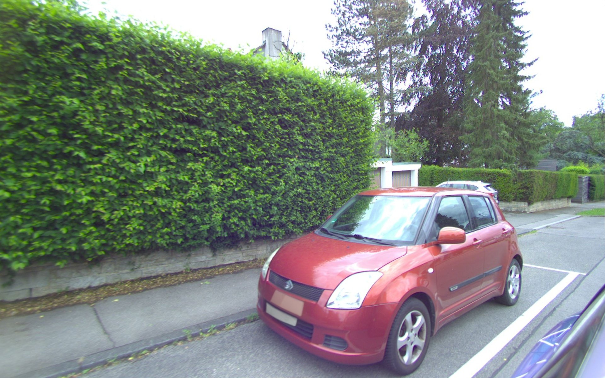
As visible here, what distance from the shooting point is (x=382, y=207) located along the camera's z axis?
451 centimetres

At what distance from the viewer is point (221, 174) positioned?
4.92m

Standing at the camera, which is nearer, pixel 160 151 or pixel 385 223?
pixel 160 151

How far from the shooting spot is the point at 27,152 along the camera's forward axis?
3.38 meters

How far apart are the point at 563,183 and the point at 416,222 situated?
2106cm

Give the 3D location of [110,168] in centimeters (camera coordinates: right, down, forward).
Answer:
(-232, -20, 387)

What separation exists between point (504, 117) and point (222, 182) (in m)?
19.9

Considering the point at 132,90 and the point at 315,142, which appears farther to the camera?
the point at 315,142

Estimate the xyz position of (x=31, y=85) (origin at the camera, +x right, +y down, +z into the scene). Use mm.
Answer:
(-2837, -1023, 3323)

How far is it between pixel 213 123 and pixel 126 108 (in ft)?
3.79

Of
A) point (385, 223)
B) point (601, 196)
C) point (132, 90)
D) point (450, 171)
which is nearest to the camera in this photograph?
point (132, 90)

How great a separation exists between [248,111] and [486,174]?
17082mm

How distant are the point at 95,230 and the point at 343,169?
4504 mm

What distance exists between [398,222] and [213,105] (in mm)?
3162

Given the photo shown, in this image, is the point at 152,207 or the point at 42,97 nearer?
the point at 42,97

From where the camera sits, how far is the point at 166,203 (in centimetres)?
425

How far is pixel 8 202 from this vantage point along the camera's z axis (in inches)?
130

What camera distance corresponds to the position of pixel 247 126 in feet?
16.6

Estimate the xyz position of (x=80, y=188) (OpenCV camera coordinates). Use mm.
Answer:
(-2543, 34, 3654)

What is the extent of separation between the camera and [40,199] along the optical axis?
341 centimetres

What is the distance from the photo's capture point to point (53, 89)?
3.40m

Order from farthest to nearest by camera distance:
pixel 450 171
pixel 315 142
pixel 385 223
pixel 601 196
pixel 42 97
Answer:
pixel 601 196 > pixel 450 171 > pixel 315 142 > pixel 385 223 > pixel 42 97

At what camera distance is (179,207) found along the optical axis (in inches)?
175
